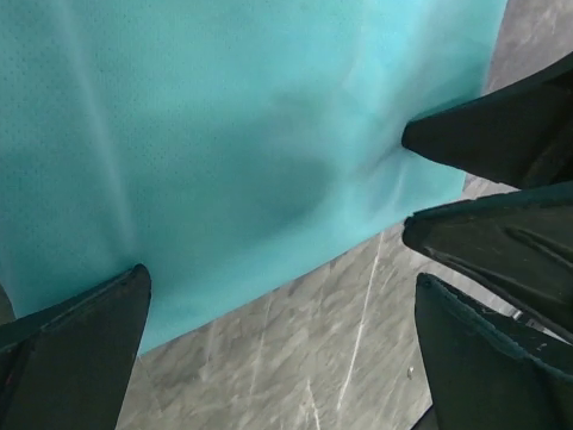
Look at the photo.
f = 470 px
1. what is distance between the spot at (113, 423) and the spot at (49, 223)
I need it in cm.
That's roughly 6 centimeters.
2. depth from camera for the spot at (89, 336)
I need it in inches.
Somewhere near 4 inches.
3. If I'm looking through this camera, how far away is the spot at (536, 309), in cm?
Roughly 16 centimeters from the viewpoint.
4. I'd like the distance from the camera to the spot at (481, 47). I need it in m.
Roughly 0.23 meters from the viewpoint.
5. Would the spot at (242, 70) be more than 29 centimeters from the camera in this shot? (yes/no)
no
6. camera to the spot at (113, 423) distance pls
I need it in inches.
Looks like 5 inches.
